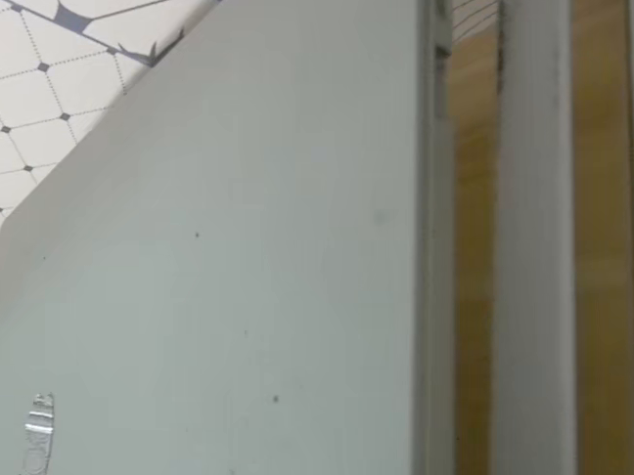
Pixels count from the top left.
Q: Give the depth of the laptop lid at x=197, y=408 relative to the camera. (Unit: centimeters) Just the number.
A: 14.5
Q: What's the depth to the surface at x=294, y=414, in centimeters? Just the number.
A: 12.1
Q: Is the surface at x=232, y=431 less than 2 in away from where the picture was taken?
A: No
